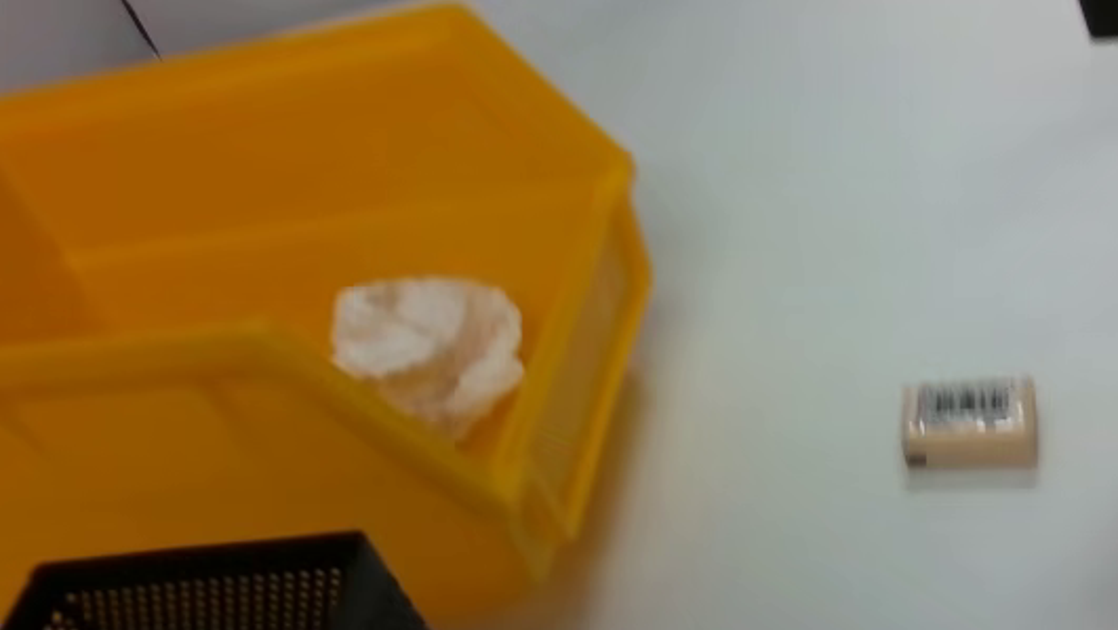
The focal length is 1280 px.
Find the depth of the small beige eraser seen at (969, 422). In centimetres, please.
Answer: 32.5 centimetres.
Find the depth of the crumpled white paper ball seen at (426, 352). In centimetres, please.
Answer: 36.9 centimetres.
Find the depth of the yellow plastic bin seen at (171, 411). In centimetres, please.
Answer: 29.1 centimetres.
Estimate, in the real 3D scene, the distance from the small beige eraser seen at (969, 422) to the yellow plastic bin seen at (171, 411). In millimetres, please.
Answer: 193 millimetres or so.
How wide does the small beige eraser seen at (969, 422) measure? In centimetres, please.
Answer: roughly 3.2 centimetres
